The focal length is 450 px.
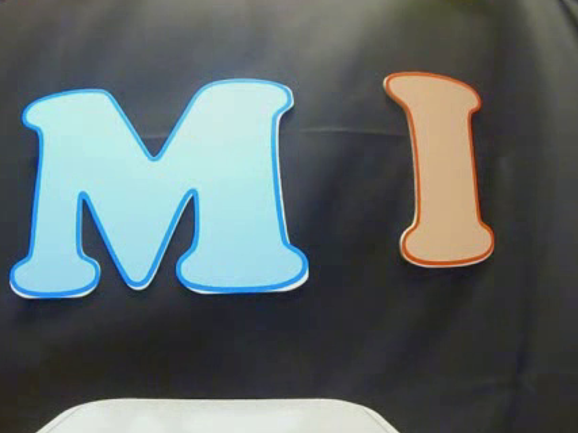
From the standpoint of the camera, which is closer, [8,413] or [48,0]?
[8,413]

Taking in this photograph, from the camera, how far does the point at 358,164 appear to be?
0.527 meters

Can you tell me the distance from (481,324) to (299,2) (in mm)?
576

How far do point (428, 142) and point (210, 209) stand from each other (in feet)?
1.001

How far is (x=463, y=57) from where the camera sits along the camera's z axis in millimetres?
602

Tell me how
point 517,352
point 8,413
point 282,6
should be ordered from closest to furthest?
point 8,413, point 517,352, point 282,6

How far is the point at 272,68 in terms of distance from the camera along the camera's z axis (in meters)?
0.543

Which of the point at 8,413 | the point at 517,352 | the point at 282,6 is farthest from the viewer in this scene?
the point at 282,6

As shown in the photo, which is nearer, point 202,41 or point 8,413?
point 8,413

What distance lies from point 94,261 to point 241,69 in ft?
1.087

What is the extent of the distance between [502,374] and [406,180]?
1.069 ft

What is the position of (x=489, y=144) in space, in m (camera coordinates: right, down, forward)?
(0.293, -0.129, 0.577)

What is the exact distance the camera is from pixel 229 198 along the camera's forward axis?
0.478 m

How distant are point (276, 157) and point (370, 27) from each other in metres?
0.298

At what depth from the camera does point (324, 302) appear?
0.486 metres

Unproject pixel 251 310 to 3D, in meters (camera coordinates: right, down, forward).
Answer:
(-0.041, 0.118, 0.465)

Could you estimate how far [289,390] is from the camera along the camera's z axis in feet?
1.507

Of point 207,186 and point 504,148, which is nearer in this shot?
point 207,186

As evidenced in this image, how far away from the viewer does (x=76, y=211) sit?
45.3 centimetres

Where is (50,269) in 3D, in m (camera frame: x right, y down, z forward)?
(-0.270, 0.062, 0.434)

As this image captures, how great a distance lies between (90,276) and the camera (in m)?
0.440

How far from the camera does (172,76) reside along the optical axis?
52.2cm

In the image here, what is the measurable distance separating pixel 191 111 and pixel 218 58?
4.10 inches
